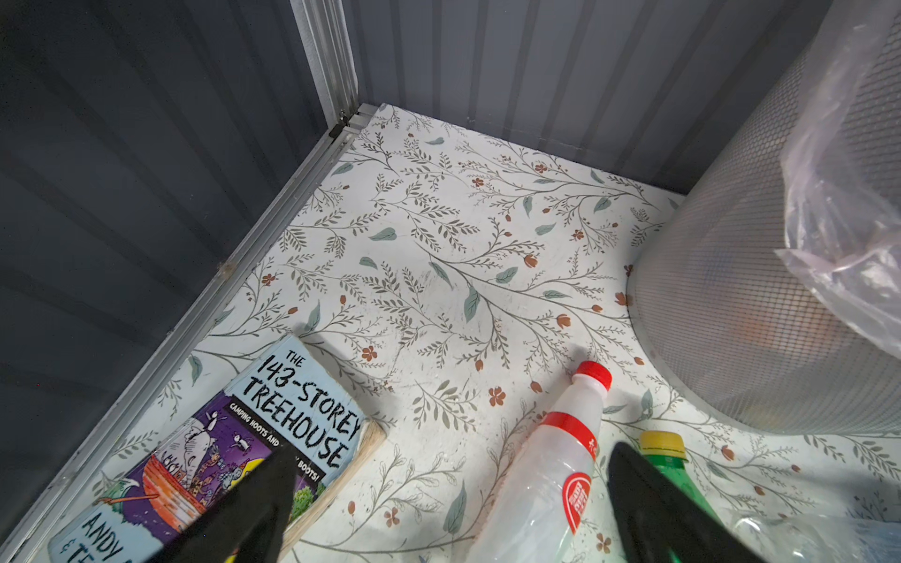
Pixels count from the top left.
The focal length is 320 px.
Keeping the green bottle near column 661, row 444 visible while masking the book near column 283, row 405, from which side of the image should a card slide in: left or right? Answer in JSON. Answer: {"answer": "left"}
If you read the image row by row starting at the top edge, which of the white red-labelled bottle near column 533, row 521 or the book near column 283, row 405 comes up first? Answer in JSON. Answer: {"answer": "the book"}
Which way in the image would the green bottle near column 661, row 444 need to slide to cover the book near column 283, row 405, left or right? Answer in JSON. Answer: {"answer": "left"}
